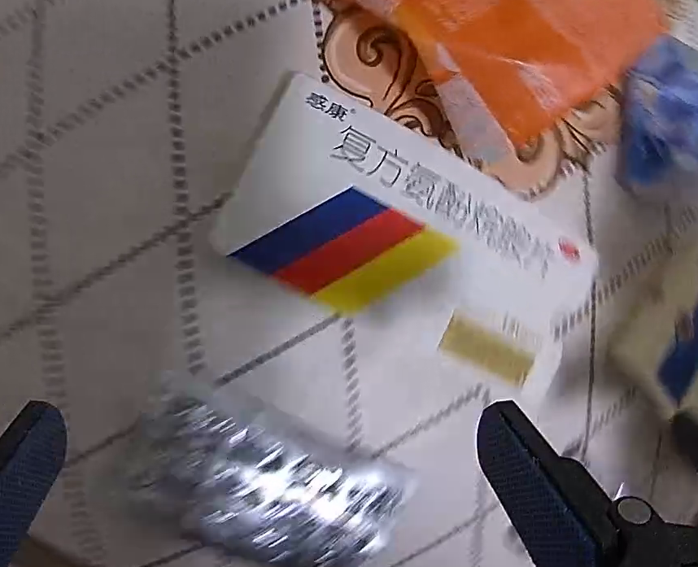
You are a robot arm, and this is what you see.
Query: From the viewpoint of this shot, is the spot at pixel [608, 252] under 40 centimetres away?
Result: yep
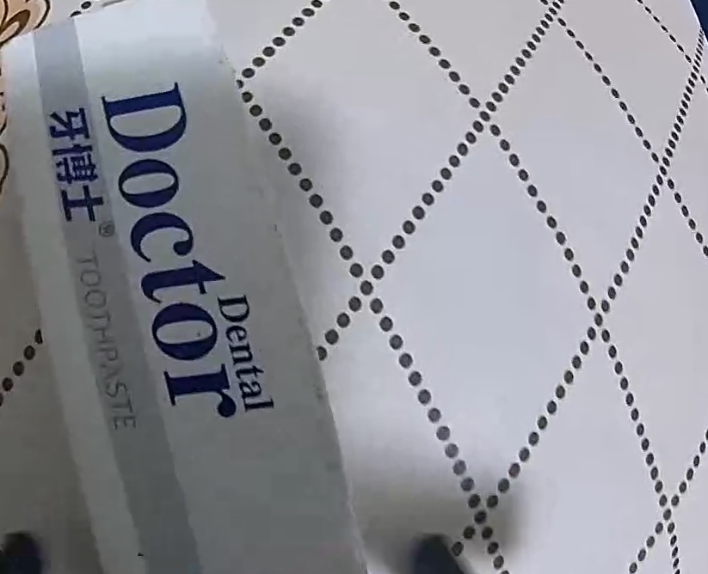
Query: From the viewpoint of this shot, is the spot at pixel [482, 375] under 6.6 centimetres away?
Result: nope
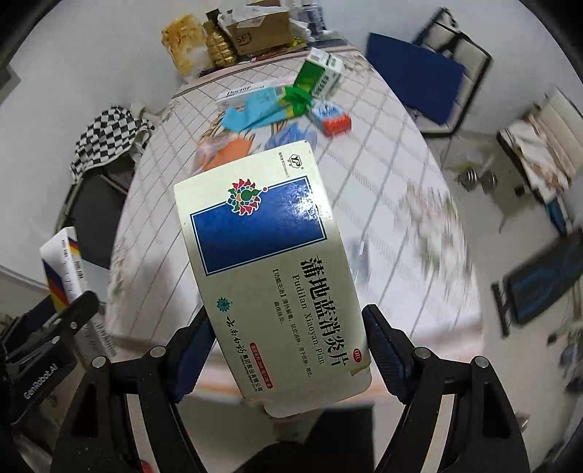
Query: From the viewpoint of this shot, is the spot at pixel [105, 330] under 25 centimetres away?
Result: nope
